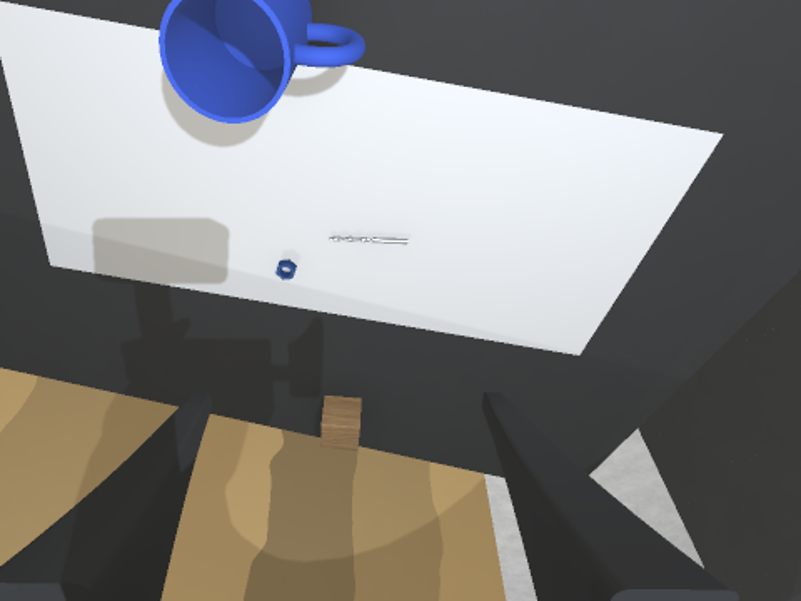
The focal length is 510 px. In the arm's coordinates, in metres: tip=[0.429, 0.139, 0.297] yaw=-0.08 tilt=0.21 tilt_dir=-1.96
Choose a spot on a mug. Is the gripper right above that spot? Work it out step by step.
Mug: pixel (244, 52)
Spot straight below the gripper: (369, 89)
Offset right in the picture ≈ -0.085 m
Offset up in the picture ≈ 0.025 m
Picture right, in the arm's axes = (cos(yaw), sin(yaw)) = (cos(-0.08), sin(-0.08)) = (0.997, -0.080)
Picture up, in the arm's axes = (-sin(yaw), cos(yaw)) = (0.080, 0.997)
Move = offset right × picture right + offset up × picture up = -0.085 × (0.997, -0.080) + 0.025 × (0.080, 0.997) = (-0.083, 0.032) m
New position = tip + move = (0.429, 0.139) + (-0.083, 0.032) = (0.346, 0.171) m
Distance to move = √((-0.083)² + 0.032²) = 0.089 m
Lined up (within 0.02 m)? 0.089 ≥ 0.02, so no
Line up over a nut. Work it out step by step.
Nut: pixel (289, 266)
Spot straight below the gripper: (369, 89)
Offset right in the picture ≈ -0.066 m
Offset up in the picture ≈ -0.147 m
Picture right, in the arm's axes = (cos(yaw), sin(yaw)) = (cos(-0.08), sin(-0.08)) = (0.997, -0.080)
Picture up, in the arm's axes = (-sin(yaw), cos(yaw)) = (0.080, 0.997)
Move = offset right × picture right + offset up × picture up = -0.066 × (0.997, -0.080) + (-0.147) × (0.080, 0.997) = (-0.078, -0.141) m
New position = tip + move = (0.429, 0.139) + (-0.078, -0.141) = (0.351, -0.002) m
Distance to move = √((-0.078)² + (-0.141)²) = 0.161 m
Lined up to begin with (within 0.02 m)? 0.161 ≥ 0.02, so no
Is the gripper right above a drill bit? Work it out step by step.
Drill bit: pixel (372, 239)
Spot straight below the gripper: (369, 89)
Offset right in the picture ≈ 0.006 m
Offset up in the picture ≈ -0.121 m
Picture right, in the arm's axes = (cos(yaw), sin(yaw)) = (cos(-0.08), sin(-0.08)) = (0.997, -0.080)
Picture up, in the arm's axes = (-sin(yaw), cos(yaw)) = (0.080, 0.997)
Move = offset right × picture right + offset up × picture up = 0.006 × (0.997, -0.080) + (-0.121) × (0.080, 0.997) = (-0.004, -0.121) m
New position = tip + move = (0.429, 0.139) + (-0.004, -0.121) = (0.425, 0.018) m
Distance to move = √((-0.004)² + (-0.121)²) = 0.121 m
Lined up (within 0.02 m)? 0.121 ≥ 0.02, so no
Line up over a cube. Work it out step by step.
Cube: pixel (341, 423)
Spot straight below the gripper: (369, 89)
Offset right in the picture ≈ -0.021 m
Offset up in the picture ≈ -0.326 m
Picture right, in the arm's axes = (cos(yaw), sin(yaw)) = (cos(-0.08), sin(-0.08)) = (0.997, -0.080)
Picture up, in the arm's axes = (-sin(yaw), cos(yaw)) = (0.080, 0.997)
Move = offset right × picture right + offset up × picture up = -0.021 × (0.997, -0.080) + (-0.326) × (0.080, 0.997) = (-0.047, -0.323) m
New position = tip + move = (0.429, 0.139) + (-0.047, -0.323) = (0.382, -0.184) m
Distance to move = √((-0.047)² + (-0.323)²) = 0.326 m
Lined up to begin with (within 0.02 m)? 0.326 ≥ 0.02, so no
